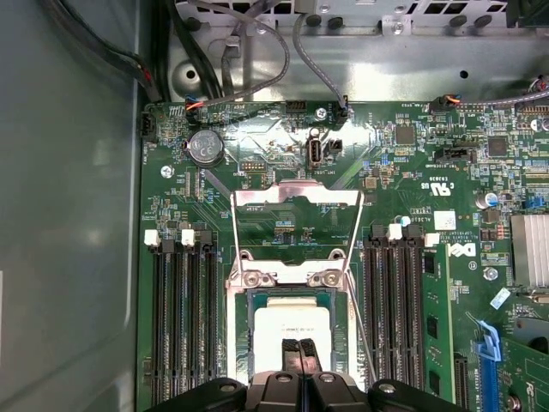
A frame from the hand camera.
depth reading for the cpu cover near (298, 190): 6.0 in
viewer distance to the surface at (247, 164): 8.2 in
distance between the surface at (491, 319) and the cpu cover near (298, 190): 5.9 in
